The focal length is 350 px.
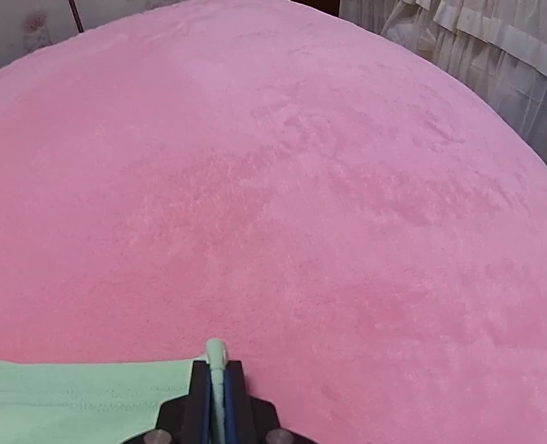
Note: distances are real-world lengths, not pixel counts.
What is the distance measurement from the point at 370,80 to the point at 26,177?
0.321m

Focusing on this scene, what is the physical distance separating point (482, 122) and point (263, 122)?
19.1 centimetres

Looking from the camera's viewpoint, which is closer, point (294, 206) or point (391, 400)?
point (391, 400)

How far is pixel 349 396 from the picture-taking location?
11.3cm

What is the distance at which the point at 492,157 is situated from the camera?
21.9 cm

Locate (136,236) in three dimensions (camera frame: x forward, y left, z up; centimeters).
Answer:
(17.6, 7.3, -0.7)

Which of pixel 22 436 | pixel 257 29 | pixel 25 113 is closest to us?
pixel 22 436

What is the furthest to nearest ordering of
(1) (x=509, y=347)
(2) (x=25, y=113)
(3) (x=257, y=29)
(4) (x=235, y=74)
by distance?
1. (3) (x=257, y=29)
2. (2) (x=25, y=113)
3. (4) (x=235, y=74)
4. (1) (x=509, y=347)

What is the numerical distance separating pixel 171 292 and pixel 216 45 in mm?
403

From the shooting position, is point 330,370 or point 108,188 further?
point 108,188

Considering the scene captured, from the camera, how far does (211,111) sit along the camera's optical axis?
0.897 feet

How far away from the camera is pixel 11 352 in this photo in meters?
0.124

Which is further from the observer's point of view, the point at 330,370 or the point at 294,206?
the point at 294,206

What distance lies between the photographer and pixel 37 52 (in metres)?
0.887

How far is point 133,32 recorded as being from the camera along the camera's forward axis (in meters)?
0.666

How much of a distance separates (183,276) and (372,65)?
11.86 inches

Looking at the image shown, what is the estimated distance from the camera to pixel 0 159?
0.929 feet

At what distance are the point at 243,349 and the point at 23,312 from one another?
0.395 feet

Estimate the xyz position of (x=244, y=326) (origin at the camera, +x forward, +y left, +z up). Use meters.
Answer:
(0.135, 0.011, -0.042)

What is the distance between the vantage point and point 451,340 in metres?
0.126

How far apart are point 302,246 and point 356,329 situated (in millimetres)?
49

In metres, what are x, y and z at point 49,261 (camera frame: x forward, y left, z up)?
(0.167, 0.127, -0.019)

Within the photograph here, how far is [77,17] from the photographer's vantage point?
1363mm
